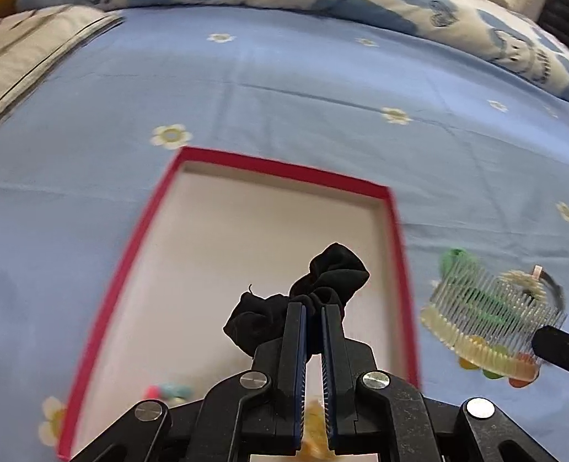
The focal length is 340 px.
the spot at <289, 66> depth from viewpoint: 0.506 meters
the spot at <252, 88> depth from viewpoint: 0.444 meters
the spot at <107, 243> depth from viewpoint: 0.258 meters
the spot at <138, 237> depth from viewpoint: 0.242 meters
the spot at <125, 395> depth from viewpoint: 0.184 meters
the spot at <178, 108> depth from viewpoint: 0.391 meters
